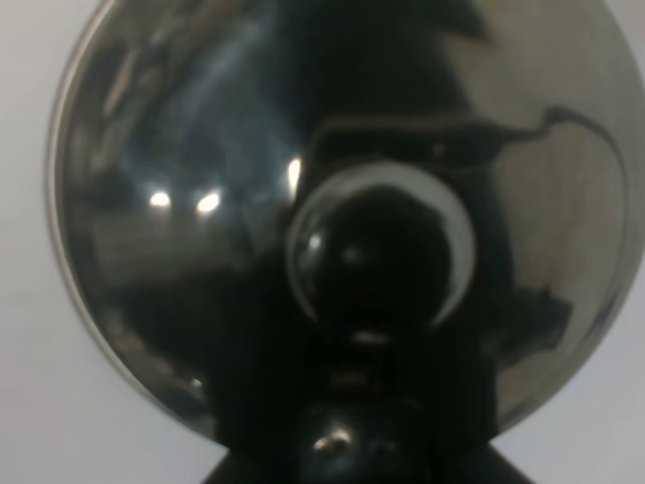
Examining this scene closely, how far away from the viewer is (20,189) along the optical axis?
0.601 ft

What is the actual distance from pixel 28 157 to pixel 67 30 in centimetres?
3.8

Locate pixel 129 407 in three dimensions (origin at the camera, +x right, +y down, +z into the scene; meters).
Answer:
(-0.068, 0.057, 0.216)

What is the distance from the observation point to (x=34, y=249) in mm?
189

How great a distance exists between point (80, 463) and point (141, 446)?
0.021 metres

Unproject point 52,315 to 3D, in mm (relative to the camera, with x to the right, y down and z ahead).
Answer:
(-86, 23, 196)

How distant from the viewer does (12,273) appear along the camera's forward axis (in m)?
0.188

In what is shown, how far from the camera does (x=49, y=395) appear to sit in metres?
0.203

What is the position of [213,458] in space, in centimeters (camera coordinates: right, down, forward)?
(-4.3, 8.2, 23.7)

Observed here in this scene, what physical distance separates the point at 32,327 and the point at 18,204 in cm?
3.9

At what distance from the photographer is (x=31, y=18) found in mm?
174

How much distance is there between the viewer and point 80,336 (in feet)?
0.662

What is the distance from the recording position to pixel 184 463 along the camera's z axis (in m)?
0.231

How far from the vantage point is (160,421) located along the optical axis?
0.222 meters

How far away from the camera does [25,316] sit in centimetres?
19.3
